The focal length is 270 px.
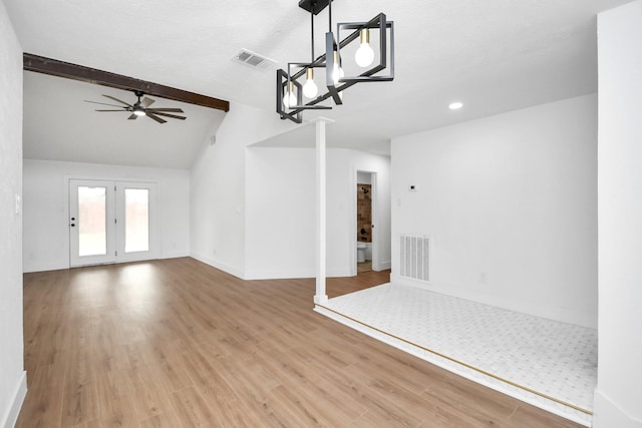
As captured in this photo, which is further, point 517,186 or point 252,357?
point 517,186

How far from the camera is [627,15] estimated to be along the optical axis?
1.56 meters

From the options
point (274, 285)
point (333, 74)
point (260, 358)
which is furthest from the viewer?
point (274, 285)

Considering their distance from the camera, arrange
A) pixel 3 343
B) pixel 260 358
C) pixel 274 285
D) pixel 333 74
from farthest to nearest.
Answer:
pixel 274 285, pixel 260 358, pixel 3 343, pixel 333 74

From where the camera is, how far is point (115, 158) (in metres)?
6.54

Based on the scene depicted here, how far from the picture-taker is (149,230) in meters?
7.20

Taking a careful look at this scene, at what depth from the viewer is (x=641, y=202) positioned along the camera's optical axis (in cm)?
148

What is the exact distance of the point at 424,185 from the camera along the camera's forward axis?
13.9ft

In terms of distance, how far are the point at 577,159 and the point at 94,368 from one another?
16.6 ft

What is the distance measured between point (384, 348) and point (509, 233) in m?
2.20

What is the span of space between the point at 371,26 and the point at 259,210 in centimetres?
425

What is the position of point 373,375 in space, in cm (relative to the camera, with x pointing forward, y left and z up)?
(218, -42, -128)

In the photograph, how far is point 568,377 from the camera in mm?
2066

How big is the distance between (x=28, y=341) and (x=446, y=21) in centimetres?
459

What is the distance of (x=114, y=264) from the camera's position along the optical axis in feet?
21.9

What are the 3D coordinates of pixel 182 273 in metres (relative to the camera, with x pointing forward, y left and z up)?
(5.70, 2.88, -1.23)

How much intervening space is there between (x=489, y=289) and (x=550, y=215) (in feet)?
3.81

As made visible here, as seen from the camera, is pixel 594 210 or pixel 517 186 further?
pixel 517 186

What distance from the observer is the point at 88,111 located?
206 inches

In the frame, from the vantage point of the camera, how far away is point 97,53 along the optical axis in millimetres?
2070

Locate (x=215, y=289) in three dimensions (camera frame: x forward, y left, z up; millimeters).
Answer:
(4555, 1754, -1247)

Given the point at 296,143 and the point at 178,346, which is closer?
the point at 178,346

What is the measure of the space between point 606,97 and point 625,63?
185 millimetres
